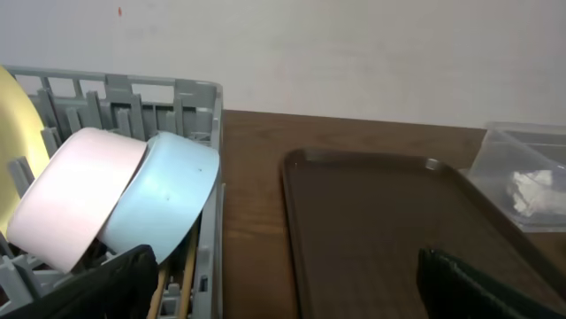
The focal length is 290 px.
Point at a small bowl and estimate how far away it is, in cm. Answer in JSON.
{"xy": [162, 202], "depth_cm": 19.4}
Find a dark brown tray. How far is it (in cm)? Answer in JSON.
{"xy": [380, 205], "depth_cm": 39.4}
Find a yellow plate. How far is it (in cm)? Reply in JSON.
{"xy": [20, 120], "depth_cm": 28.3}
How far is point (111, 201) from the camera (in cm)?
18.5
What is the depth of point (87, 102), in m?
0.405
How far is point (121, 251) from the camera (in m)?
0.188
